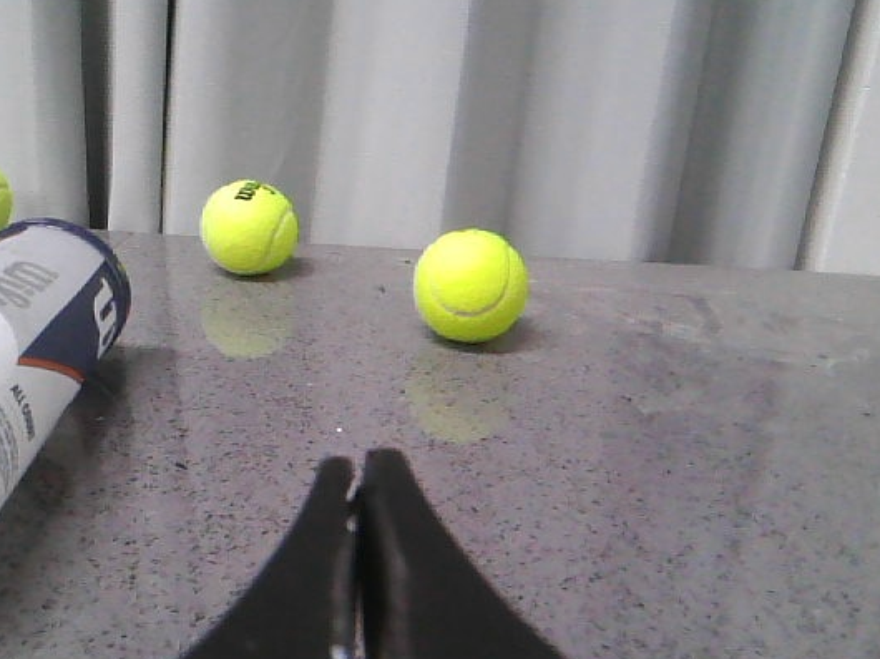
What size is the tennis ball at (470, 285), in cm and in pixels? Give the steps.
Physical size ~ 6.6 cm
Opposite edges: (470, 229), (470, 342)
Size in the image = 342 - 229 = 113 px
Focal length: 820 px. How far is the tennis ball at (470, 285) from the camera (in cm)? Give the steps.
Distance from the camera = focal length * physical size / size in the image = 820 * 6.6 / 113 = 47.9 cm
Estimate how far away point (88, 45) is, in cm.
65.7
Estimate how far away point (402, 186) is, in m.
0.68
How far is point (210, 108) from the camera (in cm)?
65.0
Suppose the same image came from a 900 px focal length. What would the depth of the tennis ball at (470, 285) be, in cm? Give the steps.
Distance from the camera = focal length * physical size / size in the image = 900 * 6.6 / 113 = 52.6 cm
